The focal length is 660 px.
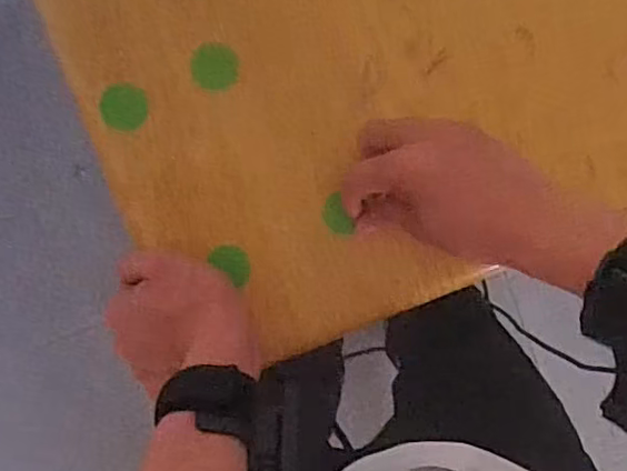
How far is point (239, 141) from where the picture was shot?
16.39 inches

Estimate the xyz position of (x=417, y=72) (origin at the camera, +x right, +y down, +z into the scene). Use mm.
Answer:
(67, -105, 426)

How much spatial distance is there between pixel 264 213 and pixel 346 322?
0.298 ft

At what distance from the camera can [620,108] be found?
1.459 ft

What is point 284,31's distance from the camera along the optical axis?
1.365 ft

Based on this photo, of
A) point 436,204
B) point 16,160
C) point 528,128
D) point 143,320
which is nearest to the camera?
point 436,204

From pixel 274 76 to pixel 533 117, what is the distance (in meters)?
0.173

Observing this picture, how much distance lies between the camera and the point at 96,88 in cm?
39.9

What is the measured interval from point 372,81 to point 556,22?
13.1 cm

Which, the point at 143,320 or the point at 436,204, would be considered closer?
the point at 436,204

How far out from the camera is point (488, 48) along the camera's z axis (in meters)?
0.432

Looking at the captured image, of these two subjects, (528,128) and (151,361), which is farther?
(528,128)

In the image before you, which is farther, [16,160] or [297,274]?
[16,160]

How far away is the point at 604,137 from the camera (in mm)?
443

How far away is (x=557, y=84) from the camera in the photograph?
0.439 metres

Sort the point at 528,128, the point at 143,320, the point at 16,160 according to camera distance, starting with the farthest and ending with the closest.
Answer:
the point at 16,160
the point at 528,128
the point at 143,320

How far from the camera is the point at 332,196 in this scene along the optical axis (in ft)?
1.380

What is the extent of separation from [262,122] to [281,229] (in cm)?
6.9

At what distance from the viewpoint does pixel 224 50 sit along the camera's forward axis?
0.411m

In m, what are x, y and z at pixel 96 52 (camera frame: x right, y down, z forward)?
(-0.133, -0.112, 0.404)

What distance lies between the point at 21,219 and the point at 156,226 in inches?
34.74

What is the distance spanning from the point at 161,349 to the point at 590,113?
0.318 metres

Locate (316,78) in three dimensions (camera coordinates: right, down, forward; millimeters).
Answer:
(2, -100, 419)
